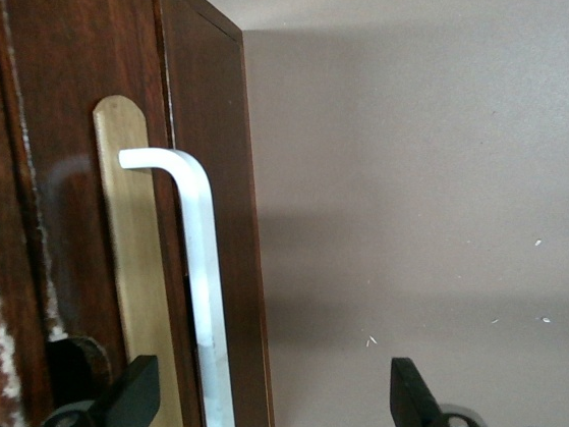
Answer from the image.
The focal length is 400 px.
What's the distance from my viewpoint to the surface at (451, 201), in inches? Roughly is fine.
Somewhere near 11in.

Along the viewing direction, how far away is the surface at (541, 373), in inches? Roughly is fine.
About 10in.

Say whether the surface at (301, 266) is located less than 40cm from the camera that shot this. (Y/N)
Y

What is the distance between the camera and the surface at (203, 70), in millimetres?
Roughly 231mm.

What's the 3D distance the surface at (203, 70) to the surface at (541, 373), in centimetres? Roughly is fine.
roughly 30cm

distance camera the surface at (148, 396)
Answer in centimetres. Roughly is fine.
The camera is 14cm from the surface at (148, 396).

